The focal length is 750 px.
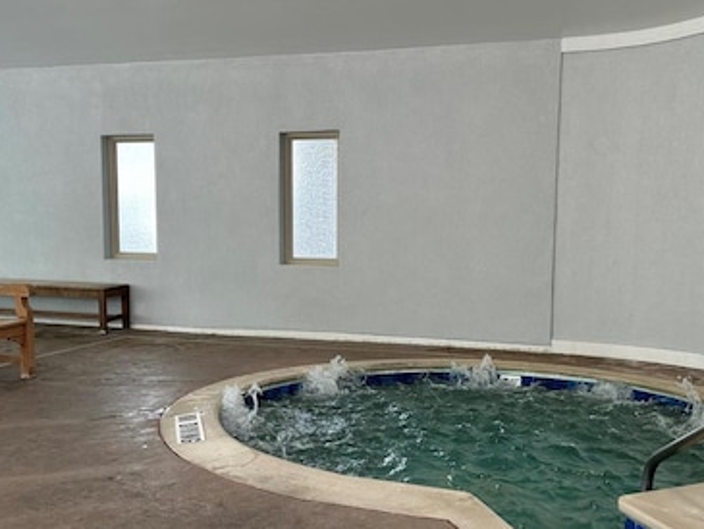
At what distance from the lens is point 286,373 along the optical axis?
212 inches

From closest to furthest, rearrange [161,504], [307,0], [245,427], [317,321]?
[161,504], [245,427], [307,0], [317,321]

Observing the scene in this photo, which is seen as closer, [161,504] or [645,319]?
[161,504]

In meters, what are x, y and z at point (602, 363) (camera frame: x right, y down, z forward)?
(2.00, 0.80, 6.10)

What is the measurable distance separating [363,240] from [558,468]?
3425 millimetres

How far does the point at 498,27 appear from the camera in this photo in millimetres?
6267

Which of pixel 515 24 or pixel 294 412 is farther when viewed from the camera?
pixel 515 24

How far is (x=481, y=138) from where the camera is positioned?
21.9 feet

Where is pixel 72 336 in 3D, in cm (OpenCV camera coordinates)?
(-271, 70, 714)

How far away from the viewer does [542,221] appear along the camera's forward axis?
21.6ft

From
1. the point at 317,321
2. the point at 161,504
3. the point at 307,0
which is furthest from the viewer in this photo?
the point at 317,321

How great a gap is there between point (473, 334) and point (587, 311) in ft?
3.23

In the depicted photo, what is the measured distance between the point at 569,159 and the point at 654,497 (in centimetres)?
411

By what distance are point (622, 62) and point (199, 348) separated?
4.28 metres

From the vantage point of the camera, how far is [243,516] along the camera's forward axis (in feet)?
9.06

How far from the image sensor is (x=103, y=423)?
4.08m

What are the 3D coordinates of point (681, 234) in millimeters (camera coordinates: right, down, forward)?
(2598, -227, 6104)

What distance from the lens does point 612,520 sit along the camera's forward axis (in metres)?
3.22

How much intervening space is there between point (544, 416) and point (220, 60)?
4524 millimetres

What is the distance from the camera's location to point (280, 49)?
273 inches

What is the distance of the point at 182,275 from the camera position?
7528mm

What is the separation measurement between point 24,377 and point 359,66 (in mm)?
3916

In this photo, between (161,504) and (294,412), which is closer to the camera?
(161,504)
